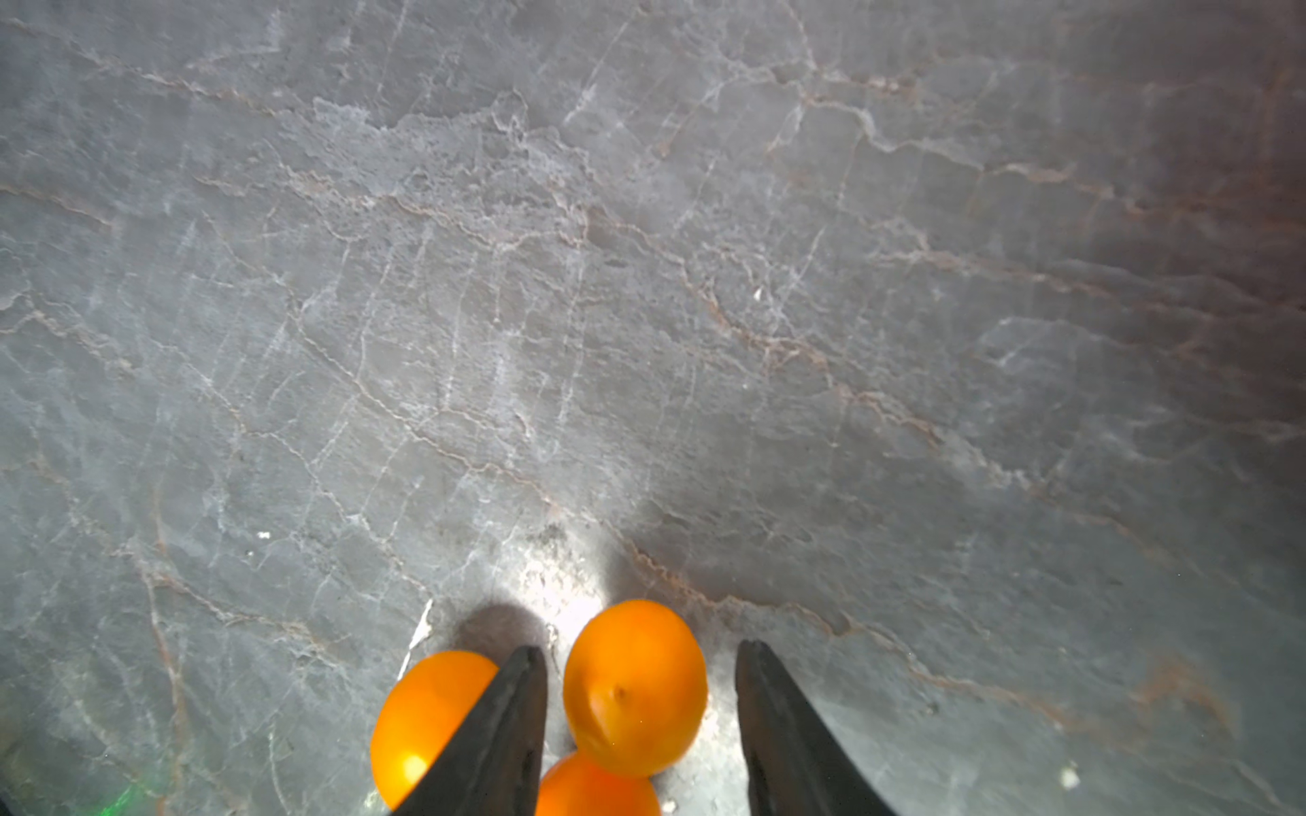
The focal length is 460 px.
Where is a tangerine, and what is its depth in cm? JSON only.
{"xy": [637, 667], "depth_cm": 9.4}
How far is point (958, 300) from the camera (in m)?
0.107
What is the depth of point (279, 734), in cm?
14.2
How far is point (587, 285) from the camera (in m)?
0.124
